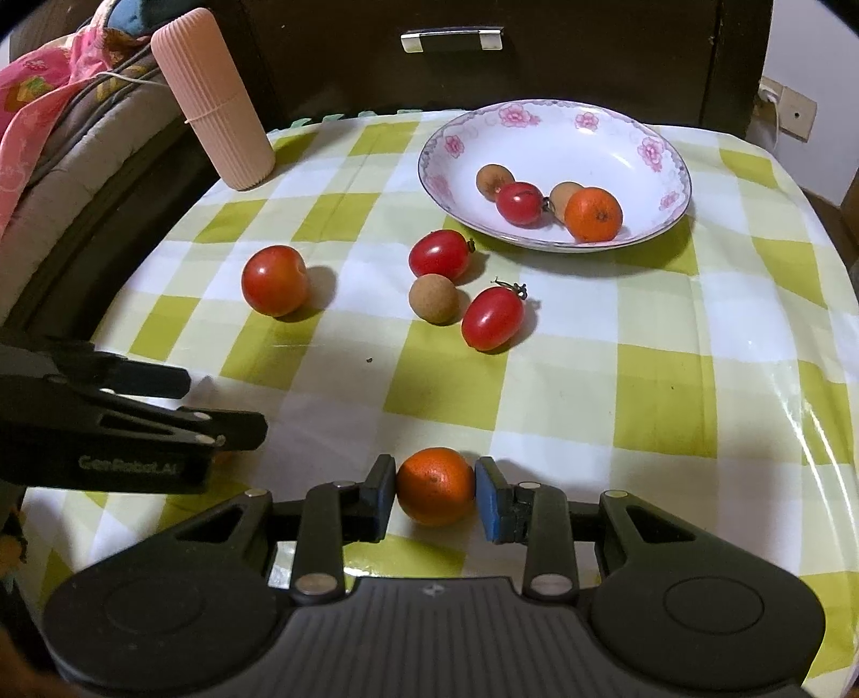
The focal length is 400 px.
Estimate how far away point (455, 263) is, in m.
0.21
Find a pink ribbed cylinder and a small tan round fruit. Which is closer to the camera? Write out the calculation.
Pink ribbed cylinder: pixel (215, 102), depth: about 24.0 cm
Small tan round fruit: pixel (434, 298), depth: about 20.6 cm
Comparison: 20.6 < 24.0
Closer: small tan round fruit
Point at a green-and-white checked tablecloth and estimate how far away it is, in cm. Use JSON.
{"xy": [564, 386], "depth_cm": 18.8}
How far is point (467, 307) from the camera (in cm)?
22.0
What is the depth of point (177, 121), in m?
0.32
